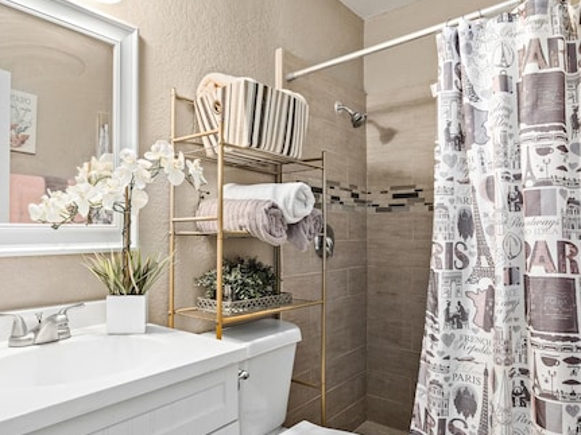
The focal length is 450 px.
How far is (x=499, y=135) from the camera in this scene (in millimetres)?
1548

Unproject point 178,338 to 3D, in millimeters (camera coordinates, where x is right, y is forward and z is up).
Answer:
(-315, 1213, -341)

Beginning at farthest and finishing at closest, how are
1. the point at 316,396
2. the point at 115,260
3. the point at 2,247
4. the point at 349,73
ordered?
the point at 349,73
the point at 316,396
the point at 115,260
the point at 2,247

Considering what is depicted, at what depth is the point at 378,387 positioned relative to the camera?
255 centimetres

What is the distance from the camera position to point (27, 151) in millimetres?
1152

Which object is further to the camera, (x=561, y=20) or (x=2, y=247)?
(x=561, y=20)

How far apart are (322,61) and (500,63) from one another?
986 millimetres

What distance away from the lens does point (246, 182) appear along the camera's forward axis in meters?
1.82

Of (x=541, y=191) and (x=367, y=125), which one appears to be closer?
(x=541, y=191)

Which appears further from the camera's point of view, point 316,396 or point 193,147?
point 316,396

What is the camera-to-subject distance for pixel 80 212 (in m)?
1.18

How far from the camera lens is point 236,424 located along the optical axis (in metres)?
1.13

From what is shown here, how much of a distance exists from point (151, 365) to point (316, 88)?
1.67 meters

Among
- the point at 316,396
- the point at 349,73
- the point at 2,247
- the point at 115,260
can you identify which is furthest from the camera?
the point at 349,73

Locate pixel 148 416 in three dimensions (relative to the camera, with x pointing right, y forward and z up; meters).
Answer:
(-0.30, 0.89, -0.42)

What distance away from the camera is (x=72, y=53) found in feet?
4.13

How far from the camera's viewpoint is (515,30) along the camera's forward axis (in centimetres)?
159

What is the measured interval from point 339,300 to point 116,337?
1.36m

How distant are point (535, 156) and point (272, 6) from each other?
4.14ft

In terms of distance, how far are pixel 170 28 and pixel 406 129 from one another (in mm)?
1467

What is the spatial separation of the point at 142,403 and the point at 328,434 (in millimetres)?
819

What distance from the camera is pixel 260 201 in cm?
141

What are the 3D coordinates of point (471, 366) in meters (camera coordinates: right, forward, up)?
(0.62, 1.59, -0.52)
